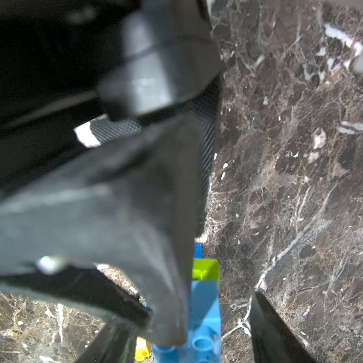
Q: What is the distance between the camera and the light blue brick at column 205, row 307? Round it.
A: 0.09 meters
